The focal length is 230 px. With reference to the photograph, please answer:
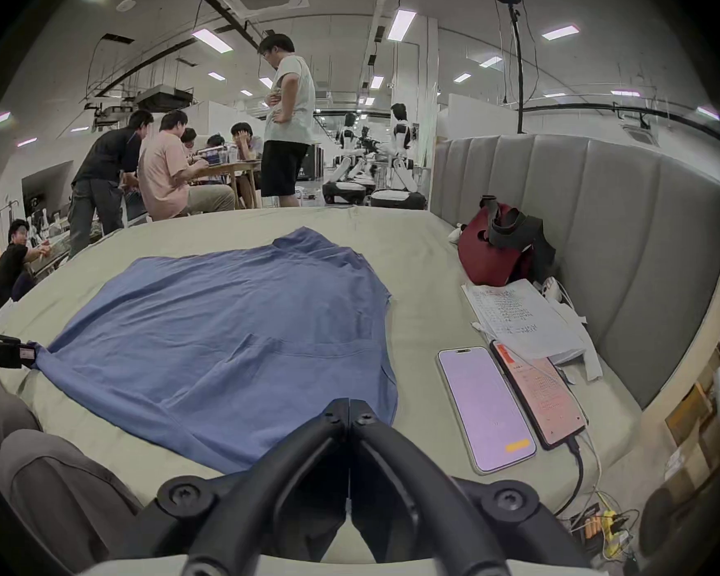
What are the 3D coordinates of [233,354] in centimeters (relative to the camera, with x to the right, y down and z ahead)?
(-15.7, 8.1, 25.3)

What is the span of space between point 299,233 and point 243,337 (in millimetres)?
327

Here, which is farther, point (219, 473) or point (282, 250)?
point (282, 250)

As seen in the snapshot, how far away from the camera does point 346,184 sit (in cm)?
359.8

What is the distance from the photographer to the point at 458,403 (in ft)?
0.697

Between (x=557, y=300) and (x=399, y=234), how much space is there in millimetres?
471

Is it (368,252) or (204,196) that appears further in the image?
(204,196)

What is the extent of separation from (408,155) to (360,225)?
2538mm

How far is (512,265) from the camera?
15.12 inches

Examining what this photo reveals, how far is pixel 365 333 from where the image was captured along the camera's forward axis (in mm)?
306

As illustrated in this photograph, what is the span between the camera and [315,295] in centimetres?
37.9

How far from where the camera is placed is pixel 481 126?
2.262 m

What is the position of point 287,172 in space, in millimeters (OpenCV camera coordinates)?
(-478, -778, 1392)

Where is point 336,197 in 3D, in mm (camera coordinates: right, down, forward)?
(-372, -1481, 3612)

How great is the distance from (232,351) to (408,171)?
306.0 cm

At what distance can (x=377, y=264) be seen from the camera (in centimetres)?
49.5

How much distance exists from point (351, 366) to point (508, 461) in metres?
0.197

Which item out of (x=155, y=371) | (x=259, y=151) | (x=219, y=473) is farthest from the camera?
(x=259, y=151)

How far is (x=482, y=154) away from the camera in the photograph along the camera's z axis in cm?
59.0

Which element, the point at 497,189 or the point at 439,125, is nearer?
the point at 497,189

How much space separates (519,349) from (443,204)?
788 mm

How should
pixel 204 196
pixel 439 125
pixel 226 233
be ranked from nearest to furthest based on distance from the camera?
pixel 226 233
pixel 204 196
pixel 439 125

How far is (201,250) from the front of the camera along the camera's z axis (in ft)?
1.784
